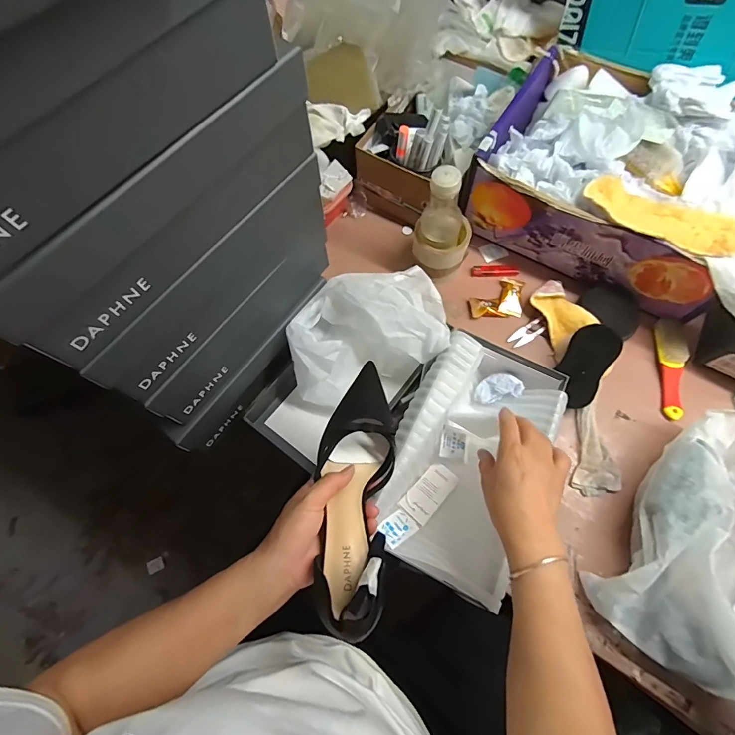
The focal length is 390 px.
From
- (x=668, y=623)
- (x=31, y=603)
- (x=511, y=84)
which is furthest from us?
(x=31, y=603)

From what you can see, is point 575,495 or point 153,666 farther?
point 575,495

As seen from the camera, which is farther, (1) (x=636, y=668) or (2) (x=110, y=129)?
(1) (x=636, y=668)

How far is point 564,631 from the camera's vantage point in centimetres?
31.7

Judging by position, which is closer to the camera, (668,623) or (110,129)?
(110,129)

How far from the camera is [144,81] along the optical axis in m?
0.235

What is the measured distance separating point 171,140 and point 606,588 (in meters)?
0.626

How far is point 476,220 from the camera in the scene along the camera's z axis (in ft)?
2.187

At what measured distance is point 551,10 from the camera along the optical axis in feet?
2.511

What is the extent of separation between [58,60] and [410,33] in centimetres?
61.1

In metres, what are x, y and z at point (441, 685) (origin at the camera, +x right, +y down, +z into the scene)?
(0.099, 0.425, 0.525)

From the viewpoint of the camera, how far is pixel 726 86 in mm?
581

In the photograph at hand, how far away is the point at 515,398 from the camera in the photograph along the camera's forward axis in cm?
54.9

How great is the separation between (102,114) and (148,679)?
402mm

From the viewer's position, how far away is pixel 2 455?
128.2cm

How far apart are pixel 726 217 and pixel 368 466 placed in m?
0.558

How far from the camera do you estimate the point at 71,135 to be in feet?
0.717

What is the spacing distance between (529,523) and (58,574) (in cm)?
135.2

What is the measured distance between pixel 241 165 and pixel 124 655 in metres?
0.414

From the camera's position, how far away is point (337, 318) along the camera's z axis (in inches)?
23.29

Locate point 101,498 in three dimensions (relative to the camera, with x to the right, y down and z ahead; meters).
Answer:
(-0.825, 0.406, 1.220)

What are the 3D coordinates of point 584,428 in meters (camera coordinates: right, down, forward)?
(0.315, 0.088, 0.569)

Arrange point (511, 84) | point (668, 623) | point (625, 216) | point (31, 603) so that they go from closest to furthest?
point (668, 623) → point (625, 216) → point (511, 84) → point (31, 603)
